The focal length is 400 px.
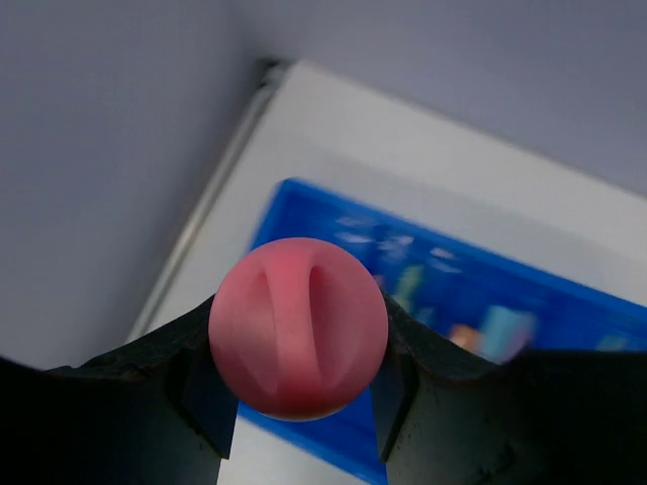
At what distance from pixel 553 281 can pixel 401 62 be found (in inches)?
9.39

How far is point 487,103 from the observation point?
0.363 meters

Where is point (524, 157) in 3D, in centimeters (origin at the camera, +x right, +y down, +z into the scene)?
(19.5, -8.7, 38.3)

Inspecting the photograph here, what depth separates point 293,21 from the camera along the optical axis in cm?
40.2

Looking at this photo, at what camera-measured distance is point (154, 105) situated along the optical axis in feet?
1.096

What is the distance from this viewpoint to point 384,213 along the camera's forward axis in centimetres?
31.3

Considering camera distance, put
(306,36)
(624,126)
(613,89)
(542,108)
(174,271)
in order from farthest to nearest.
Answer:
(174,271), (306,36), (542,108), (624,126), (613,89)

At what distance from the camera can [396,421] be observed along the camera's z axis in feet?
0.279

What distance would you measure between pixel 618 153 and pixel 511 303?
0.155m

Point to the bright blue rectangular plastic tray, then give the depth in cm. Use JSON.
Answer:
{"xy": [303, 207], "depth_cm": 33.9}

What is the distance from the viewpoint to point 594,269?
35.8 centimetres

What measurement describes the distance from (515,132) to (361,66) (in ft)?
0.553

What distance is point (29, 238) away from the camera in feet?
0.949

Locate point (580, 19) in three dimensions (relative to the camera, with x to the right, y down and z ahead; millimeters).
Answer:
(154, -136, 235)

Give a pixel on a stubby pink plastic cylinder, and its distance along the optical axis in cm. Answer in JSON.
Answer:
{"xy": [298, 323], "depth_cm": 8.3}

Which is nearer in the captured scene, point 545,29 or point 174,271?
point 545,29

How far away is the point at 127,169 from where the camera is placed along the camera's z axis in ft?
1.122

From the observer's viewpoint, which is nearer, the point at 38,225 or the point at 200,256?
the point at 38,225

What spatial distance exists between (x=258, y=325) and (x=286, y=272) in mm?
13
